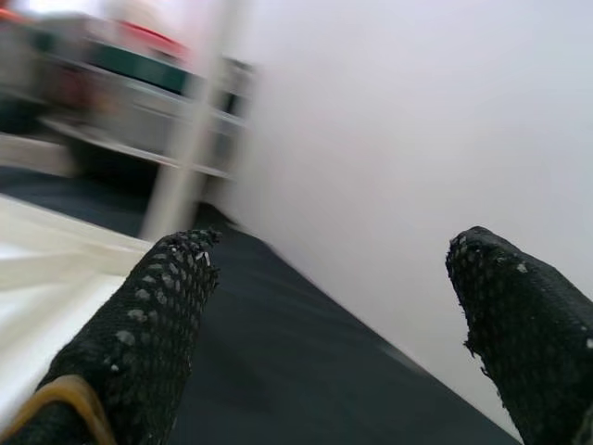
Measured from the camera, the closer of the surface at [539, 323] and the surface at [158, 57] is the surface at [539, 323].
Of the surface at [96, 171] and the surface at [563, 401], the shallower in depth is the surface at [563, 401].
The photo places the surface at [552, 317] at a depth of 2.5 inches.
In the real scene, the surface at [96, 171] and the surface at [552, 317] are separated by 36.7 inches, point to point.
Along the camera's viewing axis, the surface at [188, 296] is 3.1 inches out.
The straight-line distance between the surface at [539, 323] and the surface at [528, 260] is 0.5 inches.
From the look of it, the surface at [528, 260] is 2.9 inches from the camera.
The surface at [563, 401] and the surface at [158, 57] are 38.6 inches apart.
